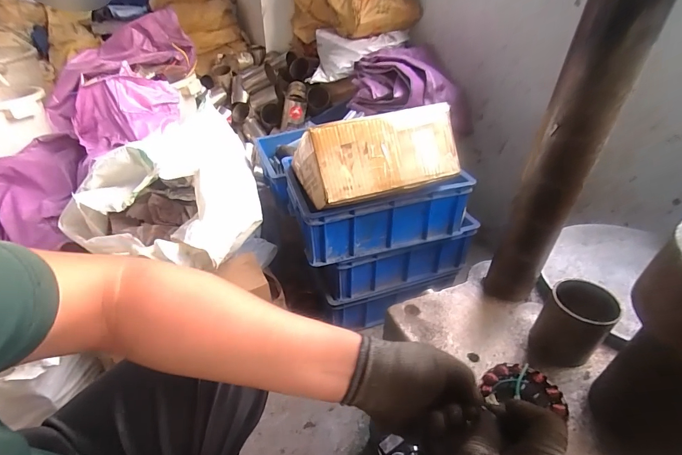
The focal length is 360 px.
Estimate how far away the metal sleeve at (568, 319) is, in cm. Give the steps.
Endpoints: (533, 324), (615, 324)
True size ≈ 10.0 cm
Size in pixels = 615 - 533 = 82 px
Distance from the camera = focal length · true size / size in pixels = 360 · 10.0 / 82 = 43.9 cm
